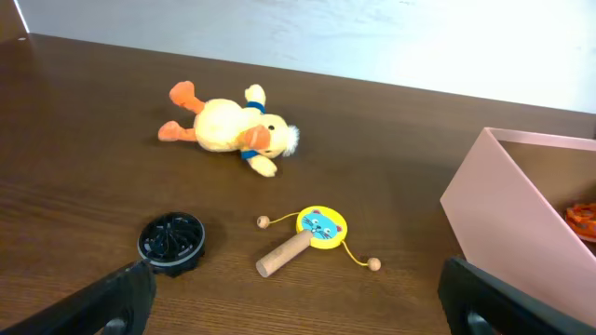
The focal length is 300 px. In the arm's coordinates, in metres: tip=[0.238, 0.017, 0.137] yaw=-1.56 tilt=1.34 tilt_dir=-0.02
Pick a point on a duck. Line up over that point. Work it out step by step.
Duck: at (233, 128)
Going straight down, the gripper lands: below the picture
Offset right in the picture: about -0.061 m
Offset up in the picture: about 0.236 m
Picture right, in the arm's axes = (cos(yaw), sin(yaw)) = (cos(-1.56), sin(-1.56)) = (0.011, -1.000)
Picture up, in the arm's axes = (-sin(yaw), cos(yaw)) = (1.000, 0.011)
Move = offset right * picture right + offset up * picture up = -0.061 * (0.011, -1.000) + 0.236 * (1.000, 0.011) = (0.235, 0.064) m
Goal = tip + move = (0.238, 0.017) + (0.235, 0.064) = (0.473, 0.081) m
Length of the move = sqrt(0.235^2 + 0.064^2) = 0.244 m
Already lined up (within 0.02 m)? 0.244 >= 0.02, so no
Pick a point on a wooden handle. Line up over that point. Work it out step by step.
Wooden handle: at (277, 257)
Going straight down, the gripper lands: below the picture
Offset right in the picture: about 0.000 m
Offset up in the picture: about 0.094 m
Picture right, in the arm's axes = (cos(yaw), sin(yaw)) = (cos(-1.56), sin(-1.56)) = (0.011, -1.000)
Picture up, in the arm's axes = (-sin(yaw), cos(yaw)) = (1.000, 0.011)
Move = offset right * picture right + offset up * picture up = 0.000 * (0.011, -1.000) + 0.094 * (1.000, 0.011) = (0.094, 0.001) m
Goal = tip + move = (0.238, 0.017) + (0.094, 0.001) = (0.332, 0.018) m
Length of the move = sqrt(0.094^2 + 0.001^2) = 0.094 m
Already lined up (within 0.02 m)? 0.094 >= 0.02, so no
